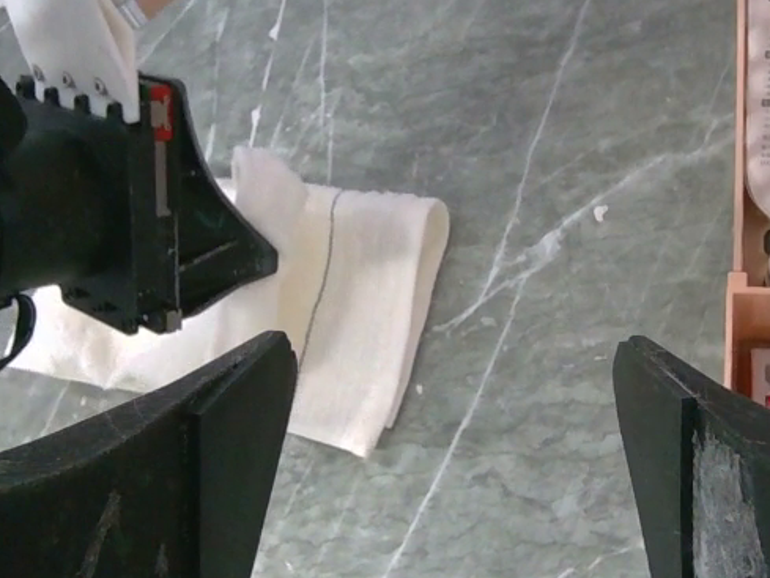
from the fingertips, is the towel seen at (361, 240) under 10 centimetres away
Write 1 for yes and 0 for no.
0
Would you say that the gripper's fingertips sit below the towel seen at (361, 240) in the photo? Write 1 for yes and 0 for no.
1
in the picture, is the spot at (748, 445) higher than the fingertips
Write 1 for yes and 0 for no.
0
